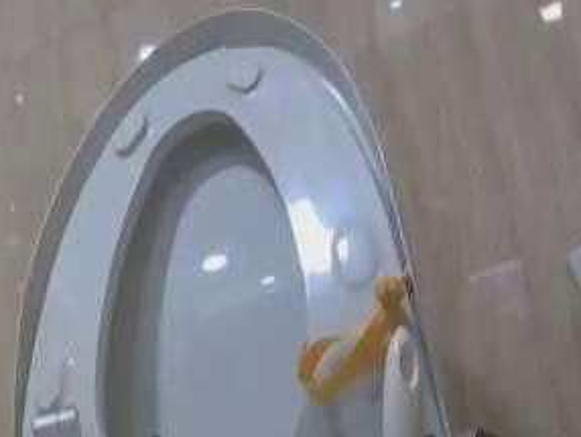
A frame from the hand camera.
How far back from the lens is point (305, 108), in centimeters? 60.7cm
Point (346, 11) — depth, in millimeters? 912mm
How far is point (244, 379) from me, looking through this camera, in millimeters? 582mm
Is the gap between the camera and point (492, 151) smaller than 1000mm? yes
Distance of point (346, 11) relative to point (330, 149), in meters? 0.382m
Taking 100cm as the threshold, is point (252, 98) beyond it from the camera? no
